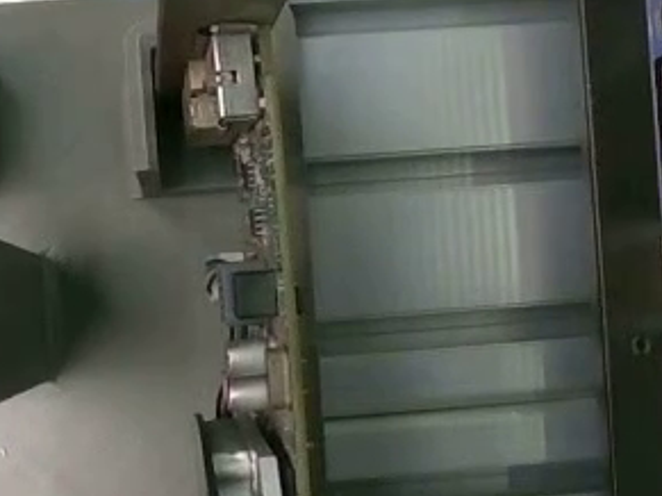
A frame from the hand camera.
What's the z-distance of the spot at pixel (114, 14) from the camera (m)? Around 0.218 m.
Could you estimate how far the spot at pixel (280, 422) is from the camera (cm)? Depth: 14.3 cm.
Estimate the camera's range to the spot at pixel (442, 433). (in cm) About 22.7 cm.
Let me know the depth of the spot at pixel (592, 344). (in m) Close to 0.232 m.
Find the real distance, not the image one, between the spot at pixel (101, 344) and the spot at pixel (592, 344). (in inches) I'd say 4.8 in.
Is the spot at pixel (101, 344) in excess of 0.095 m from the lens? yes
